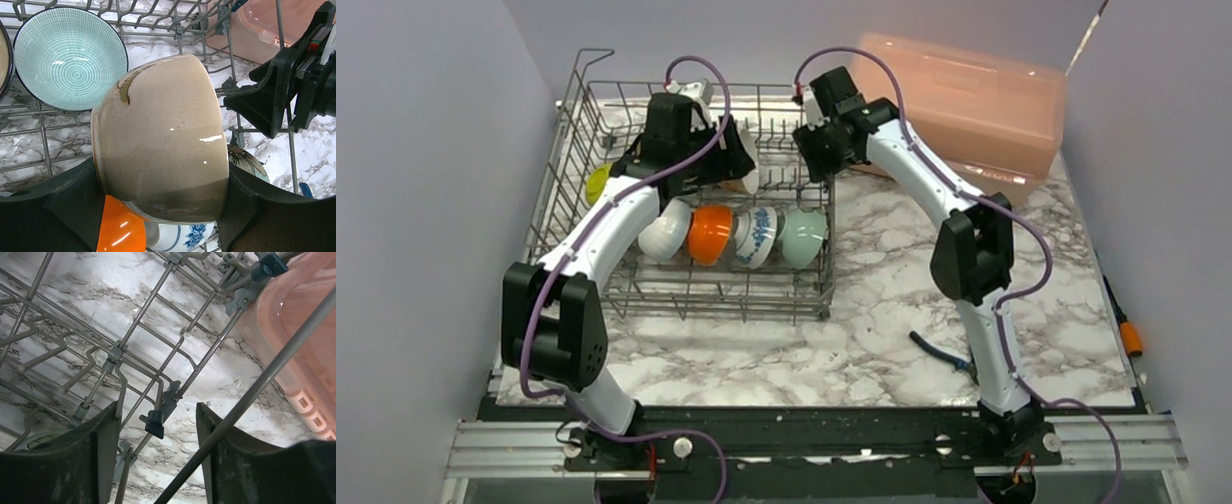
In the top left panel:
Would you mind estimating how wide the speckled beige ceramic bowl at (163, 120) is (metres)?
About 0.067 metres
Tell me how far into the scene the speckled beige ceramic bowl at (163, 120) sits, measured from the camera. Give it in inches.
About 3.8 inches
